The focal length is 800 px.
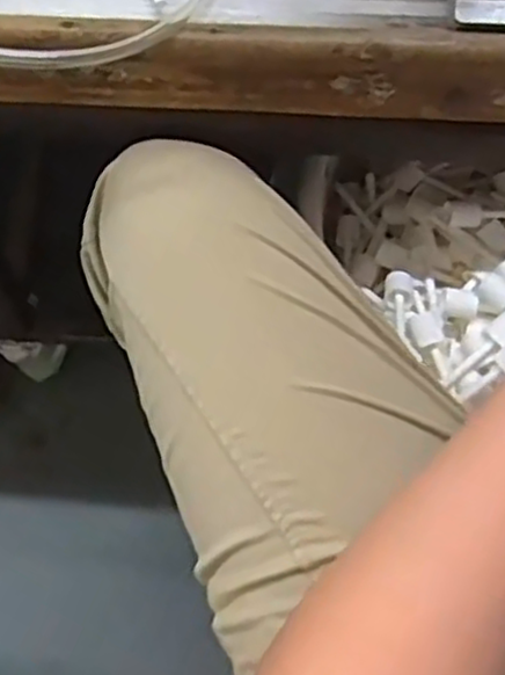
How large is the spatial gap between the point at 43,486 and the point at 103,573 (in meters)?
0.125

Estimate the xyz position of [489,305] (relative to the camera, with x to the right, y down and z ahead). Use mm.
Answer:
(149, -24, 538)

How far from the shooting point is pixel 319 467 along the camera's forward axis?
397mm

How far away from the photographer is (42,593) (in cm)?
101.1

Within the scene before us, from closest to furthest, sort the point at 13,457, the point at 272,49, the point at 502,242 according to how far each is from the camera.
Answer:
1. the point at 272,49
2. the point at 502,242
3. the point at 13,457

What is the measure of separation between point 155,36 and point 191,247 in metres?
0.108

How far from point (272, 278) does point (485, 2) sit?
0.567 ft

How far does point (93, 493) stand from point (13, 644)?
18.4 centimetres

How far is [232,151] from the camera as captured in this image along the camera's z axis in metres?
0.466

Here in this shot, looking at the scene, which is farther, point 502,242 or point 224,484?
point 502,242

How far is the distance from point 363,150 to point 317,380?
14.8 cm

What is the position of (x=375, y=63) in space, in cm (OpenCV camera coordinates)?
(6.3, -13.8, 39.6)

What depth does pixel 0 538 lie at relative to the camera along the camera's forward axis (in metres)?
1.018

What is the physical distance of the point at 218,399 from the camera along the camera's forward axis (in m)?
0.405

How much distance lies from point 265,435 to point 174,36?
0.200 metres

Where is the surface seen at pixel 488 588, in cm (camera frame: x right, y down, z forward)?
(7.6, 7.9, 29.7)

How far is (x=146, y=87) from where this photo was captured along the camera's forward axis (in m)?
0.420

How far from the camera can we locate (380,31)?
15.54 inches

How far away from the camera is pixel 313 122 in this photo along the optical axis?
0.448 meters

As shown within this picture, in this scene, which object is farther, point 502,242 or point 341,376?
point 502,242

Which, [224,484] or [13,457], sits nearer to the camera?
[224,484]

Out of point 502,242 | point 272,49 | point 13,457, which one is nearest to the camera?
point 272,49

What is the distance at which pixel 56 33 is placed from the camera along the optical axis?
15.08 inches
